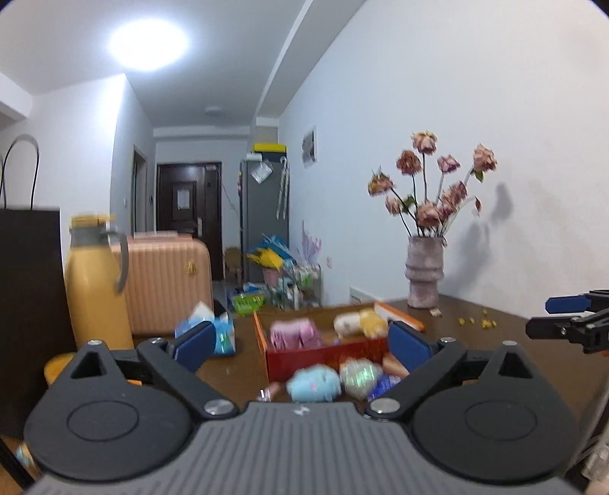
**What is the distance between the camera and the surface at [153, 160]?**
Its depth is about 425 centimeters.

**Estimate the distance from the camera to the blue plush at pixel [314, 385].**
Its depth is about 41 centimeters.

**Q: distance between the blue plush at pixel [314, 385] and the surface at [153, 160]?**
My estimate is 499 centimeters.

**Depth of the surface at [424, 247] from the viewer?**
Estimated at 86 centimeters.

